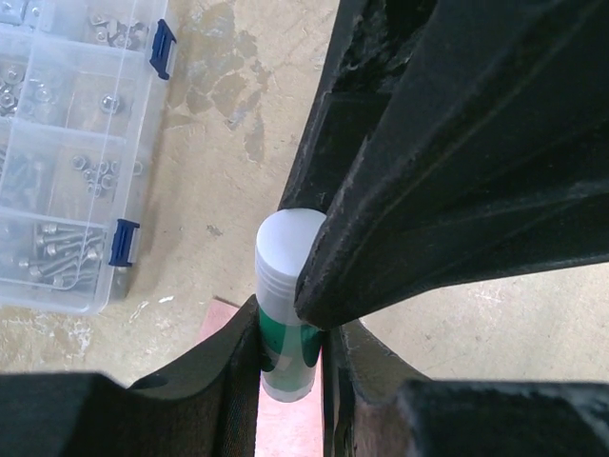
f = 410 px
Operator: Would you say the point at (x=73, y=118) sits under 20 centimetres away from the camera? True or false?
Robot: False.
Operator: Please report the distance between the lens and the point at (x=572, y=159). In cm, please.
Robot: 5.2 centimetres.
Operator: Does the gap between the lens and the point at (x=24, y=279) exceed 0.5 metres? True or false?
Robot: False.
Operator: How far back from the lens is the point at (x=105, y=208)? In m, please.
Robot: 0.232 metres.
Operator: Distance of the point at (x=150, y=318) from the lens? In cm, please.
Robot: 26.4 centimetres.
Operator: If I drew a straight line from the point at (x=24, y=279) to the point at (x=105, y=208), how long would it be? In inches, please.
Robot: 2.2 inches.
